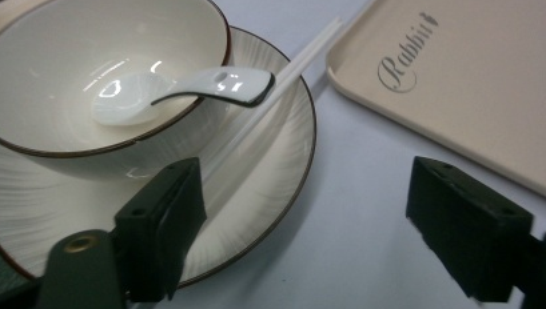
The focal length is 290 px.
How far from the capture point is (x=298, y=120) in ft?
0.580

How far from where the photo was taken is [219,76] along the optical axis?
0.111 meters

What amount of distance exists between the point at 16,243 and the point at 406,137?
0.229m

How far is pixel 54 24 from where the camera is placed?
156 millimetres

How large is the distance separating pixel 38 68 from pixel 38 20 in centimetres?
2.6

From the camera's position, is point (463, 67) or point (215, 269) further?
point (463, 67)

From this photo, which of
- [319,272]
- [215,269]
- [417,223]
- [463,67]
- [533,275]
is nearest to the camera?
[533,275]

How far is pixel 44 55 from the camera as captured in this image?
0.503 ft

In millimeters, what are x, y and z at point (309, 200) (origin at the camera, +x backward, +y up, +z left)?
(-174, -28, -22)

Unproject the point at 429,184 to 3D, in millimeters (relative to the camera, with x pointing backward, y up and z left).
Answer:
(-88, -9, -48)

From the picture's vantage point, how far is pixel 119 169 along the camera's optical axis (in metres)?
0.122

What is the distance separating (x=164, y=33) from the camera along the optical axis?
6.82 inches

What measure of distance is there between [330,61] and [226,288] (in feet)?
0.560

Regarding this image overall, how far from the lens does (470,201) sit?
7.1cm

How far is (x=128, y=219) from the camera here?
0.064 metres

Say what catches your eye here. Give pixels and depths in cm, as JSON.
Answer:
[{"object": "white bowl", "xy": [75, 36], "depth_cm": 16.2}, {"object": "ribbed white plate", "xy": [260, 171], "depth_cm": 17.6}, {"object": "white spoon", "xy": [214, 85], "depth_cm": 10.9}]

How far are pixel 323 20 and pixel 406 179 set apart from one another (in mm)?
159

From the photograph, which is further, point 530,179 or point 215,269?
point 530,179
